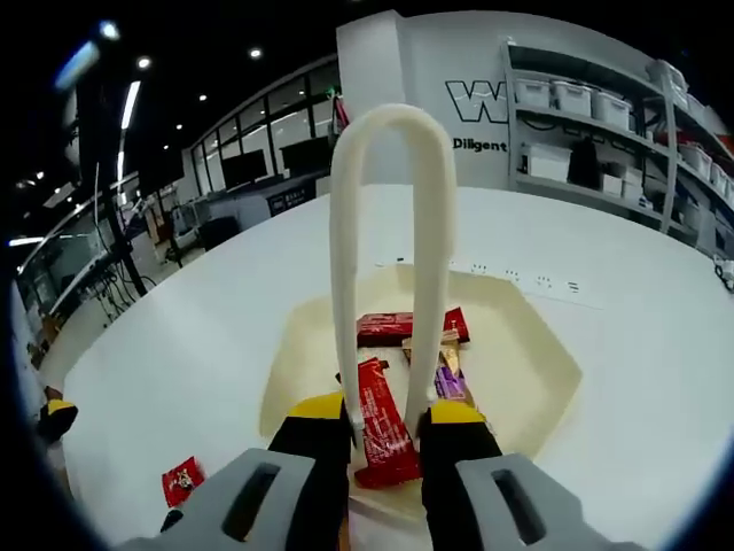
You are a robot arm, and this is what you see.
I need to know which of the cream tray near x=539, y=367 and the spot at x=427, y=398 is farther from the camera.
The cream tray near x=539, y=367

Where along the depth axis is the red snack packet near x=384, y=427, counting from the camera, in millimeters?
110 millimeters

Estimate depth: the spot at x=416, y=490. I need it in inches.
3.5 inches

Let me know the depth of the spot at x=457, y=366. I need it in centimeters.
14.7 centimeters

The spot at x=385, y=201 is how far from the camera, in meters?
0.632 meters

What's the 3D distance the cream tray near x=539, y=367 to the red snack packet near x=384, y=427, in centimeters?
11.8 centimeters

